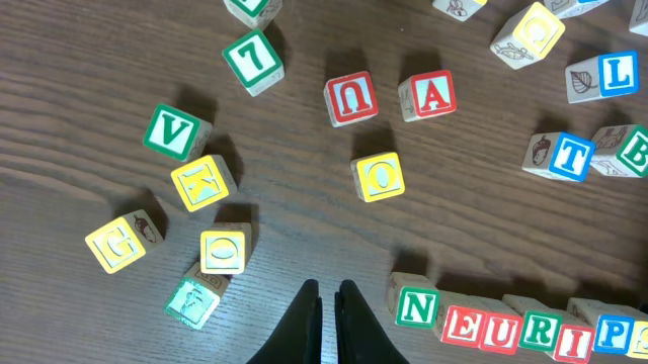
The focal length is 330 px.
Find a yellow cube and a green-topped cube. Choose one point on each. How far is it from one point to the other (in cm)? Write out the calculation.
Yellow cube: pixel (204, 181), depth ≈ 21.9 cm
Green-topped cube: pixel (250, 56), depth ≈ 21.5 cm
Gap in the image plane ≈ 8.8 cm
Depth gap = 21.9 - 21.5 = 0.4 cm
Total distance = √(gap in the image plane² + depth gap²) = √(8.8² + 0.4²) = 8.8 cm
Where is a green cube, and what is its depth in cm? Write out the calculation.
Position in the image: (176, 137)
Edges: (168, 155), (186, 113)
Apparent size = √((186 - 168)² + (155 - 113)²) = 46 px
Real size ≈ 3.0 cm
Distance from the camera = focal length · real size / apparent size = 330 · 3.0 / 46 = 21.5 cm
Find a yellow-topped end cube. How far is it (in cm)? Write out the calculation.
Position in the image: (539, 30)
Edges: (523, 17), (555, 43)
Apparent size = √((555 - 523)² + (43 - 17)²) = 41 px
Real size ≈ 3.0 cm
Distance from the camera = focal length · real size / apparent size = 330 · 3.0 / 41 = 24.1 cm
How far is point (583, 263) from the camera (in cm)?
27.9
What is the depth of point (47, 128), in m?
0.237
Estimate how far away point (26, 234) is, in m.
0.242
